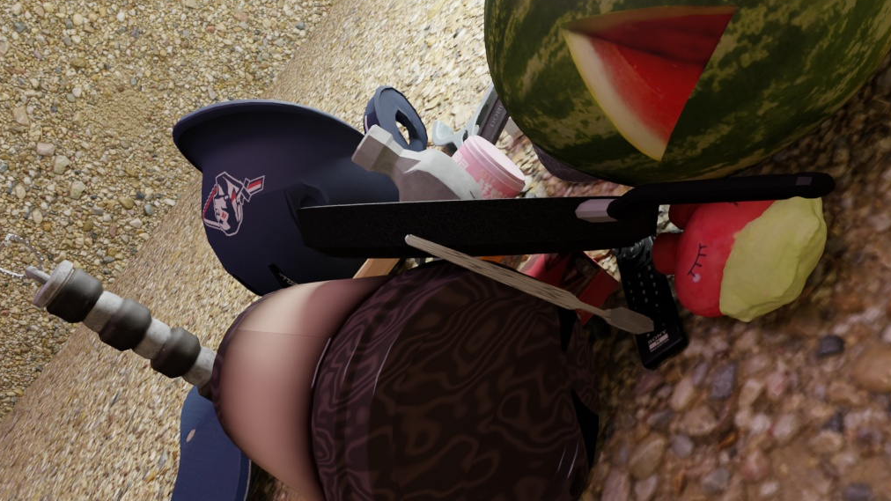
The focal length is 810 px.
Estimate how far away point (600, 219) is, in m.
0.44
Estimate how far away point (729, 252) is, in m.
0.43
